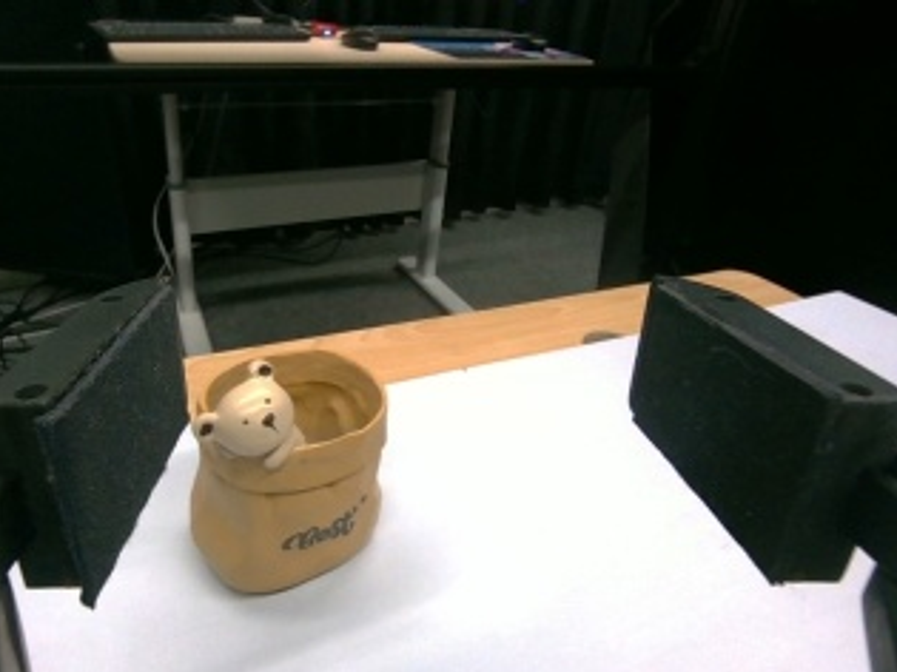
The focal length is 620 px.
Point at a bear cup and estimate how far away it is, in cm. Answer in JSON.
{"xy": [289, 471], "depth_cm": 22.7}
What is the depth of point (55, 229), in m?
1.65
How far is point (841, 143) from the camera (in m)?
1.03
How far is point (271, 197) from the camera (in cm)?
168.6
